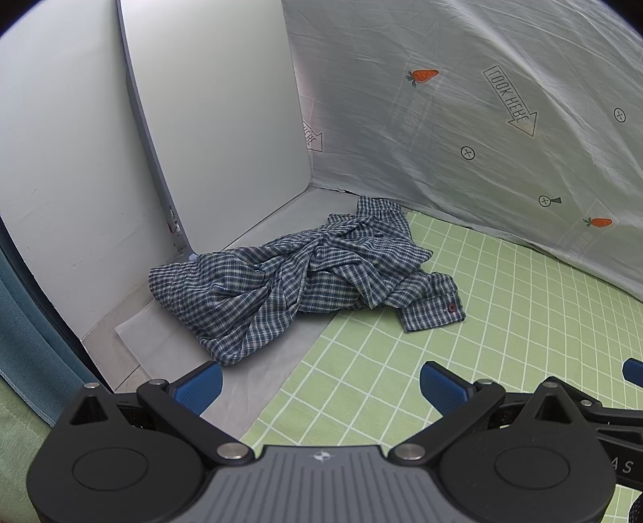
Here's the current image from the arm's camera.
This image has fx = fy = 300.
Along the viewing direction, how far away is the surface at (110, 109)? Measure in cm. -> 31.0 cm
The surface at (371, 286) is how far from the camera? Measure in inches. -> 15.7 in
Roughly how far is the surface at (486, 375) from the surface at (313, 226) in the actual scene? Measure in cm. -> 42.0 cm
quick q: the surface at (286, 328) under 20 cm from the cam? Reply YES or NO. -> NO
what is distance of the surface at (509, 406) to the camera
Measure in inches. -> 3.1 in
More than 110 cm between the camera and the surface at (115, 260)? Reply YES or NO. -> NO
